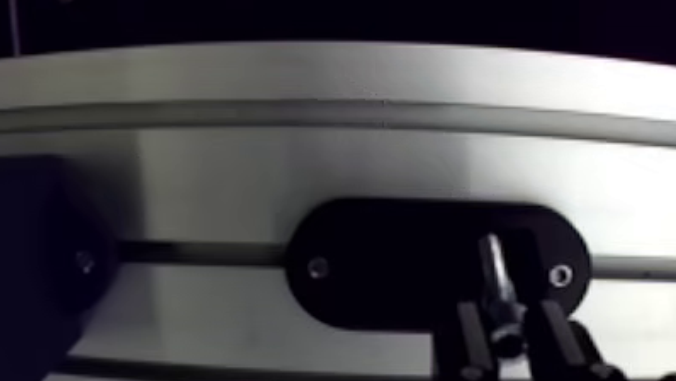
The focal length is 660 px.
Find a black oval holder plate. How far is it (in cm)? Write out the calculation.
Position in the image: (383, 254)
Endpoints: (286, 265), (590, 265)
Size in the image = 590 - 286 = 304 px
True size: about 10.3 cm
Depth = focal length * true size / size in the image = 660 * 10.3 / 304 = 22.4 cm
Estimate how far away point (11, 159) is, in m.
0.209
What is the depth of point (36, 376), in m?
0.199
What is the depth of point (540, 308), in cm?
17.1
